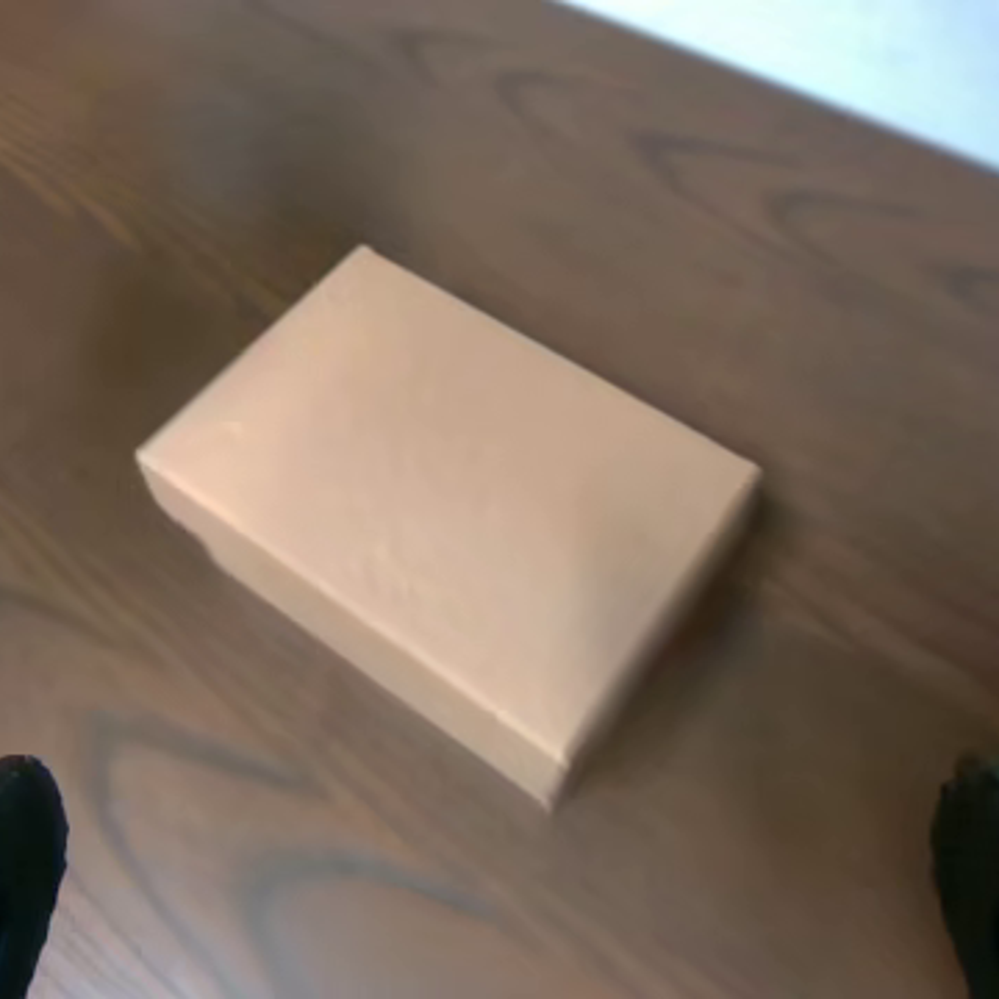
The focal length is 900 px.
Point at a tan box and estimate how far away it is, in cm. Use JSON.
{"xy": [470, 511], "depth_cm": 32.9}
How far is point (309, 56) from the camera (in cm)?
63.1
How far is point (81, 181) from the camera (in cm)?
57.4
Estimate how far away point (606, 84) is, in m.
0.611
